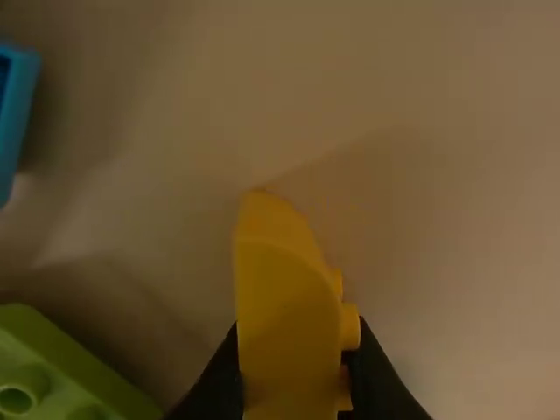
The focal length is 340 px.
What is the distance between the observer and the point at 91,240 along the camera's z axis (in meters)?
0.09

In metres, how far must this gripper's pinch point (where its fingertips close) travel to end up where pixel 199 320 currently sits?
0.03

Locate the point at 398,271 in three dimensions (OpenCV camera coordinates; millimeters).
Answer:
(31, 16, 95)

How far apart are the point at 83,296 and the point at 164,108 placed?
0.06 metres

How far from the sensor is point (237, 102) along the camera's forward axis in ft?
0.27

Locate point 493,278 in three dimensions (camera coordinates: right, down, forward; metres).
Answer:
(0.058, 0.019, 0.096)

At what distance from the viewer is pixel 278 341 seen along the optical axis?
0.06m

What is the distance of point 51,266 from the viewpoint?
92mm

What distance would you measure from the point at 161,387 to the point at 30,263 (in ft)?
0.17

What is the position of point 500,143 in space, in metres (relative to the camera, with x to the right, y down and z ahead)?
(0.054, -0.018, 0.086)

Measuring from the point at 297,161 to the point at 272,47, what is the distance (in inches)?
1.05

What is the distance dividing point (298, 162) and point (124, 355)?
77 millimetres

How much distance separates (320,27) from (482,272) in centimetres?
7.8

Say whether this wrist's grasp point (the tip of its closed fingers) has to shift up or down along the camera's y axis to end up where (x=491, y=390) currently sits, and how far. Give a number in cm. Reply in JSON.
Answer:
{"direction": "down", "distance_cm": 2.2}

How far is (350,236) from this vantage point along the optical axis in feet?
0.30

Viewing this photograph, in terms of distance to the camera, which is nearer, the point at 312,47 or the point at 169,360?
the point at 312,47

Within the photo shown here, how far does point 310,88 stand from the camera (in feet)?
0.27

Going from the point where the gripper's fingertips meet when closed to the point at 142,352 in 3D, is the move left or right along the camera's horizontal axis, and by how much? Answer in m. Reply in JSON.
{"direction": "left", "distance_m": 0.044}

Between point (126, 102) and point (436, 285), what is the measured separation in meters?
0.09

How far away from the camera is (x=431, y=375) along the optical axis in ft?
0.35

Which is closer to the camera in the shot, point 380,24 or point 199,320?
point 380,24

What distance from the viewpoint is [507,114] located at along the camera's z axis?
8.4cm

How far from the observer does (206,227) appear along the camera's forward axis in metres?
0.09

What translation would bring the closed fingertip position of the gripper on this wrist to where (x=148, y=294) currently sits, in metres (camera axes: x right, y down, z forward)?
(-0.039, -0.012, 0.000)

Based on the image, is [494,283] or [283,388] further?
[494,283]
